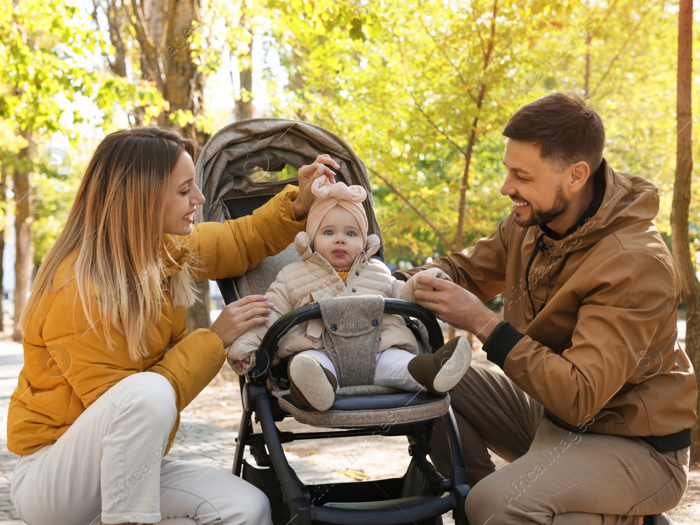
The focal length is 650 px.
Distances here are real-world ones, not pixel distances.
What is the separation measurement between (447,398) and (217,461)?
3232 mm

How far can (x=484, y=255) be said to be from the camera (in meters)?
3.45

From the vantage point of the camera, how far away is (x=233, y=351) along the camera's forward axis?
8.63ft

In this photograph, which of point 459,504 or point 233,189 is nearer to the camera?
point 459,504

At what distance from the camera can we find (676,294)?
2538mm

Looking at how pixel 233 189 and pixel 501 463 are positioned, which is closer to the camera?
pixel 233 189

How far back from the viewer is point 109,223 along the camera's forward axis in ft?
7.99

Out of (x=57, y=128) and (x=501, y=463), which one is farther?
(x=57, y=128)

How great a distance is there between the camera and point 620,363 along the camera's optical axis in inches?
93.3

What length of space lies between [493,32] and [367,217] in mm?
4115

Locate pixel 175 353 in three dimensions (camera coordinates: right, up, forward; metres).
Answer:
(-0.66, -0.34, 2.46)

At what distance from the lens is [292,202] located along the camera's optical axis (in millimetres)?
3274

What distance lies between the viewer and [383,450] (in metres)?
5.98

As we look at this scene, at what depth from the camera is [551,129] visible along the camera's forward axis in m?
2.73

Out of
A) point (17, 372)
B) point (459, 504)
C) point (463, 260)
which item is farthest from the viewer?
point (17, 372)

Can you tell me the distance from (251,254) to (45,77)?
5917 millimetres

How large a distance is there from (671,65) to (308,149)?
10.2 meters

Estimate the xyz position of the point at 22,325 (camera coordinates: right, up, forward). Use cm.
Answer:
(-118, -23, 235)

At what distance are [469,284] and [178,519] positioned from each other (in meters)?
1.90

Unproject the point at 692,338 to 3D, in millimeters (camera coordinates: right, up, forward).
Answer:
(2541, -561, 4817)

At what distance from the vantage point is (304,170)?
3.25 metres

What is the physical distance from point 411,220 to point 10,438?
7363mm

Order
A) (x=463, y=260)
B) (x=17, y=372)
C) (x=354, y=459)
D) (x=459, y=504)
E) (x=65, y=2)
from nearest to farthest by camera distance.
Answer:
(x=459, y=504) < (x=463, y=260) < (x=354, y=459) < (x=65, y=2) < (x=17, y=372)
